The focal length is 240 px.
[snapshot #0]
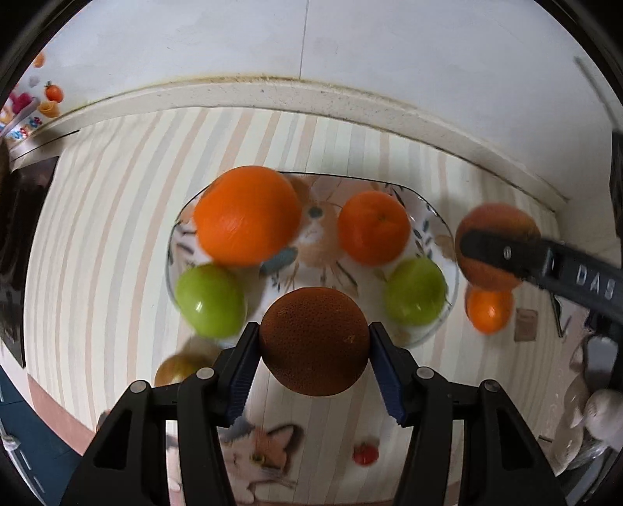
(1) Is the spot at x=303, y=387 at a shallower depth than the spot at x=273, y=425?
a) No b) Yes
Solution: b
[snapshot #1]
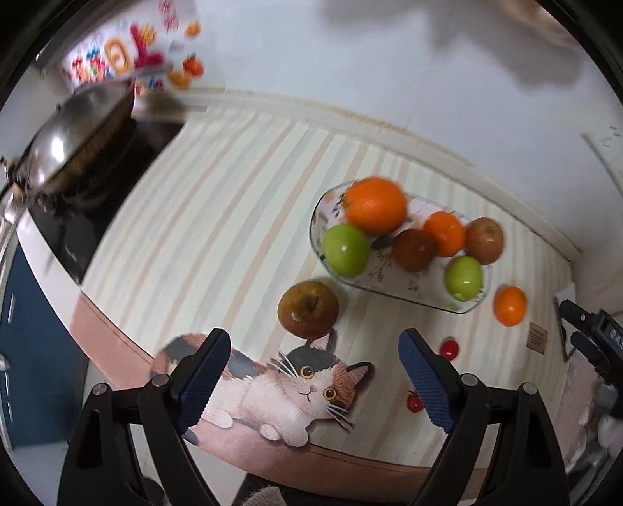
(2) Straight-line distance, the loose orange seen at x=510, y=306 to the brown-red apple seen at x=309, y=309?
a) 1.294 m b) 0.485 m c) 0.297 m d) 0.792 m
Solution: c
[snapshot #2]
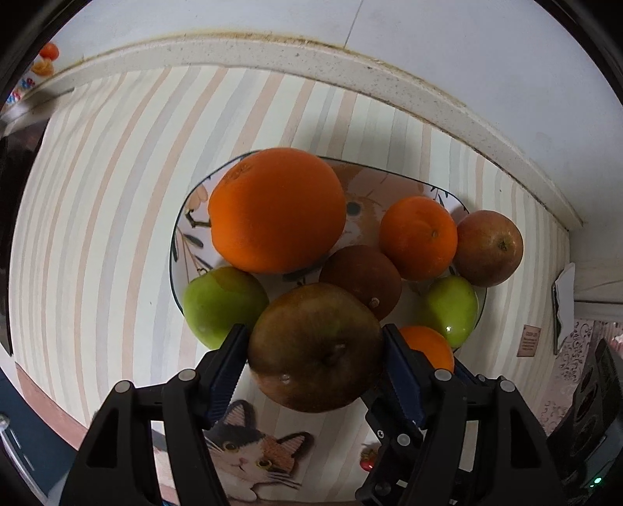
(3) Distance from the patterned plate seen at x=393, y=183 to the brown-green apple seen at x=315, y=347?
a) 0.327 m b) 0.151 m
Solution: b
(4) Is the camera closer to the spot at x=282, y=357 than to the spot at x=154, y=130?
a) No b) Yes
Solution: b
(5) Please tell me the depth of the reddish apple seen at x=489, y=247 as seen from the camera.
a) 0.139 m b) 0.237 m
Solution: a
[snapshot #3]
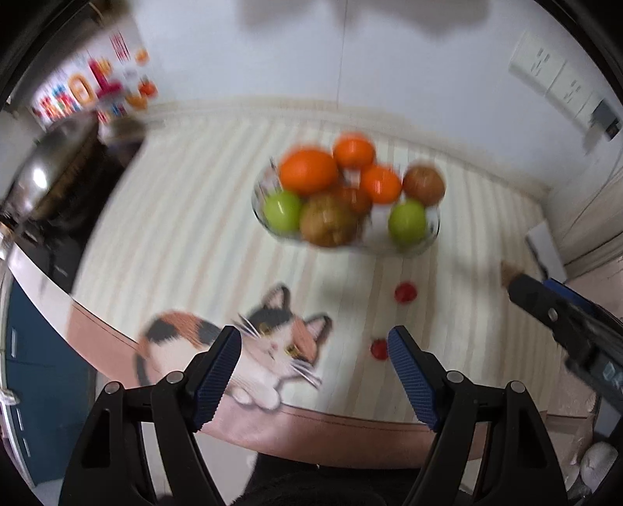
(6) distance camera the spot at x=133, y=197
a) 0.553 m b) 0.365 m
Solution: b
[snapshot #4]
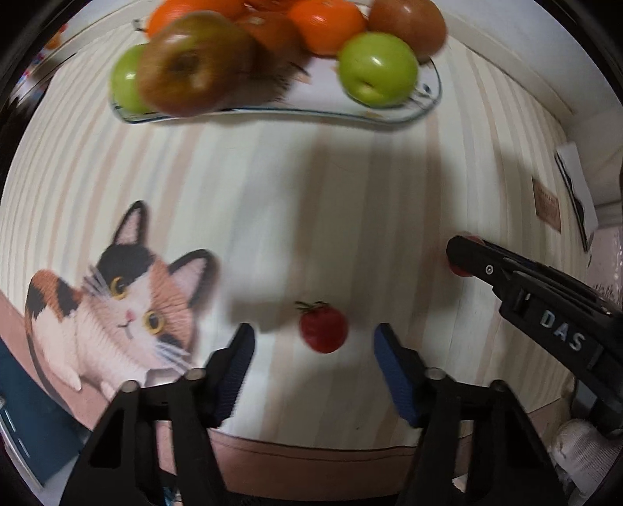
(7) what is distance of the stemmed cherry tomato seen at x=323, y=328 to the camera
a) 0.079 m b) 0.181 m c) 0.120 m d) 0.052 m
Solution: c
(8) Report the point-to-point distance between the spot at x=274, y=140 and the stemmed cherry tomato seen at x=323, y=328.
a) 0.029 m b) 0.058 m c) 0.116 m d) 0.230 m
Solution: c
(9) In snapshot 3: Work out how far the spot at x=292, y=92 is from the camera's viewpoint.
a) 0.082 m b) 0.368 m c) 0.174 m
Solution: b
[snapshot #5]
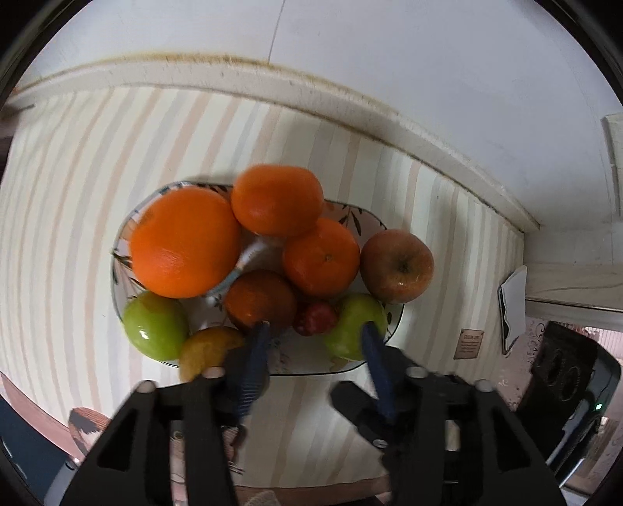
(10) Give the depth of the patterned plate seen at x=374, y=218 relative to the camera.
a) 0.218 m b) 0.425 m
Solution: a
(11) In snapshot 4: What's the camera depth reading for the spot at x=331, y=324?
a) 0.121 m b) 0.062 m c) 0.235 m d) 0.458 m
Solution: a
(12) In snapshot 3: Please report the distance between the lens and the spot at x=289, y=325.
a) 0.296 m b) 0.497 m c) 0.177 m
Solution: a
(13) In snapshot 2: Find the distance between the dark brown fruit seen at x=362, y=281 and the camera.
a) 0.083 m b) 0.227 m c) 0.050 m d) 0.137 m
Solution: d
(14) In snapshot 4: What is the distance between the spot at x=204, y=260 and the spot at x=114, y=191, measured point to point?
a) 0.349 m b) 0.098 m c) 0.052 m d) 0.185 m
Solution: b
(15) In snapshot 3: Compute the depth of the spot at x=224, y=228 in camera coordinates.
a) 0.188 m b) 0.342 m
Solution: b
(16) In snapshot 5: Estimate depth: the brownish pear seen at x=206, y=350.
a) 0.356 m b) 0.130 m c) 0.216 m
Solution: b
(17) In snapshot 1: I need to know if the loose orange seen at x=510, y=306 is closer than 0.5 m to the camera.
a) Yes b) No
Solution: a
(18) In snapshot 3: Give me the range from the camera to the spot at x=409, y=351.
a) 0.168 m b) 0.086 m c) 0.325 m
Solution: b
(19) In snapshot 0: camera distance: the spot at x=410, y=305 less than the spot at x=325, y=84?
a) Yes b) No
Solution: a
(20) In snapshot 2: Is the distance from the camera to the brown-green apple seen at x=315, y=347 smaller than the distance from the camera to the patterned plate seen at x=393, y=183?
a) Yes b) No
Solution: a
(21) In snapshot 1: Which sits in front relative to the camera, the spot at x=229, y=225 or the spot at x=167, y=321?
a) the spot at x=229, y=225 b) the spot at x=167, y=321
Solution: b
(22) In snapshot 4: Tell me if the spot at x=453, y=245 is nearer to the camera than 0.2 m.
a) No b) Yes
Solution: b
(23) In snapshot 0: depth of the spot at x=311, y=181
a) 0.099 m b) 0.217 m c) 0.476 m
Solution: b
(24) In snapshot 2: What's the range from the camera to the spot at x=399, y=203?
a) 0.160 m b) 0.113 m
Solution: a
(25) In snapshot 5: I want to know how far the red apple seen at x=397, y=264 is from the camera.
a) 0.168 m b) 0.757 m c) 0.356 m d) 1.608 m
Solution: a
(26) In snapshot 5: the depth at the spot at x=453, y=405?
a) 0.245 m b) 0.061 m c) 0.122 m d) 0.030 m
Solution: b
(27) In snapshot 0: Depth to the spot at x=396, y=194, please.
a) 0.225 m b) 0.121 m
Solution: a
